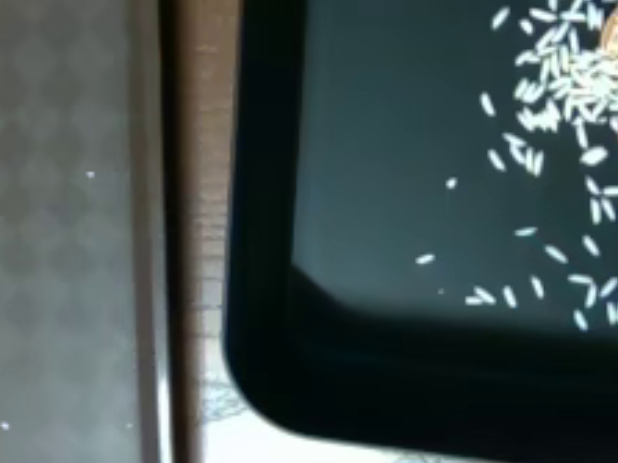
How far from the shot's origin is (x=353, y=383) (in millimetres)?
265

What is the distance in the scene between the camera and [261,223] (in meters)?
0.254

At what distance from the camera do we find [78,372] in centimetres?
28.4

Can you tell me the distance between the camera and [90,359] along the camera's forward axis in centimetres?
28.2

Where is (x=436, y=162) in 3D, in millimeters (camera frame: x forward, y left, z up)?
(254, -36, 19)

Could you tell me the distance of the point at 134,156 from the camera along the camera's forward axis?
10.49 inches

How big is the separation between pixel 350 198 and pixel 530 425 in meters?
0.081

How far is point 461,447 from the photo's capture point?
0.240 m

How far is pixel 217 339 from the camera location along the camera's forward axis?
27.6 cm

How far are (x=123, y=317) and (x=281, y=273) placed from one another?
54 mm

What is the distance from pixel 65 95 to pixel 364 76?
89 millimetres

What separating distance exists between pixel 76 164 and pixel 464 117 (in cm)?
11.6

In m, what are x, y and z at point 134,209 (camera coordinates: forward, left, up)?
(0.270, 0.053, 0.007)

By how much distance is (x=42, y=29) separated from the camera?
26.4 centimetres

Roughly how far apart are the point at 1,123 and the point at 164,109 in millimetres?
53

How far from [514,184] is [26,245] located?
0.487 feet

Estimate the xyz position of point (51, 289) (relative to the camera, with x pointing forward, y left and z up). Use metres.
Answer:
(0.280, 0.081, -0.018)

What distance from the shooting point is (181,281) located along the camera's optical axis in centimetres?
27.4
